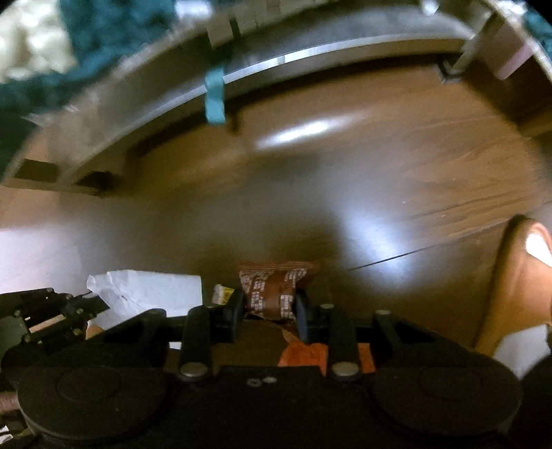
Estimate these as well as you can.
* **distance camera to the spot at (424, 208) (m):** 0.26
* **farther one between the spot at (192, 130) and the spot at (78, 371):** spot at (192, 130)
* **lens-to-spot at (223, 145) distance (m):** 0.31
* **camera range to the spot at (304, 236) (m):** 0.29
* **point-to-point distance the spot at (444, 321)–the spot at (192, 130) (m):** 0.42
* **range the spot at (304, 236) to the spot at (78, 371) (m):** 0.27
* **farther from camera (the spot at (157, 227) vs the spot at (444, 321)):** spot at (157, 227)
